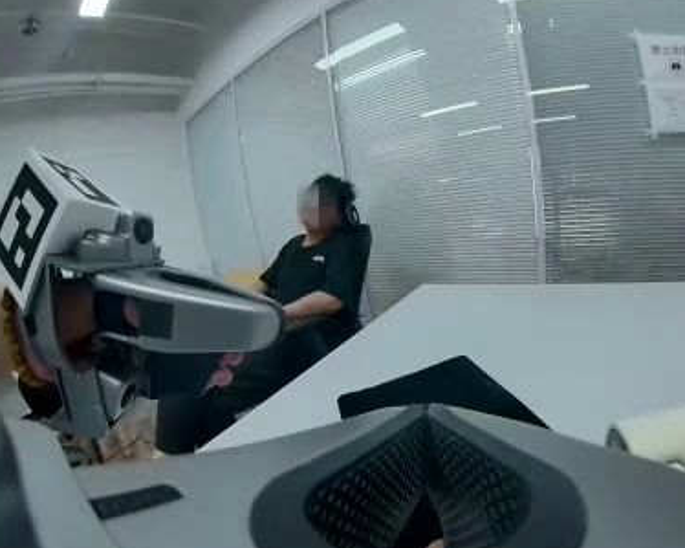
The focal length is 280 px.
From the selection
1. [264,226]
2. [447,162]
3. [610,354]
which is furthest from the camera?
[264,226]

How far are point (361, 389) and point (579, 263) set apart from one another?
1.14 m

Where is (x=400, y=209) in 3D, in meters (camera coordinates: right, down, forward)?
(0.304, -0.355, 1.479)

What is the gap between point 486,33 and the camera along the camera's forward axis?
0.92m

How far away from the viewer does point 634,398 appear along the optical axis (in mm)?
218

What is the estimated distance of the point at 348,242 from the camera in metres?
1.15

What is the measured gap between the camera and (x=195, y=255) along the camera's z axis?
127.64 inches

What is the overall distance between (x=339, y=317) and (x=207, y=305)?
96.3cm

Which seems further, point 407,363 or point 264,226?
point 264,226

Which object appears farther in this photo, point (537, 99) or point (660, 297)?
point (537, 99)

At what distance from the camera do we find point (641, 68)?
0.53 m

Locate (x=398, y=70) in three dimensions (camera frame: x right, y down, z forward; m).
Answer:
(0.228, -1.074, 1.260)

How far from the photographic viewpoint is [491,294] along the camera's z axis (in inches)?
27.73

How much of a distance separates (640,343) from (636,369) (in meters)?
0.09

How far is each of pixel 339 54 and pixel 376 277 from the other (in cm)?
139.4

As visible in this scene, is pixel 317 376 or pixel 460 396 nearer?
pixel 460 396

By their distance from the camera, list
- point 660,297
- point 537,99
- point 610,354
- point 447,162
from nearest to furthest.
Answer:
point 610,354
point 660,297
point 537,99
point 447,162

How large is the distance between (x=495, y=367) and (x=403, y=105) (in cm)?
137.5

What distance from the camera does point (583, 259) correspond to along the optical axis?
91.3 centimetres

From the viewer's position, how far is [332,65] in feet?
4.99

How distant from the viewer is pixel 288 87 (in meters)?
1.80

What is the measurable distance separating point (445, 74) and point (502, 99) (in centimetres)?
31.8

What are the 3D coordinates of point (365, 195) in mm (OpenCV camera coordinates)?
(121, -461, 1607)
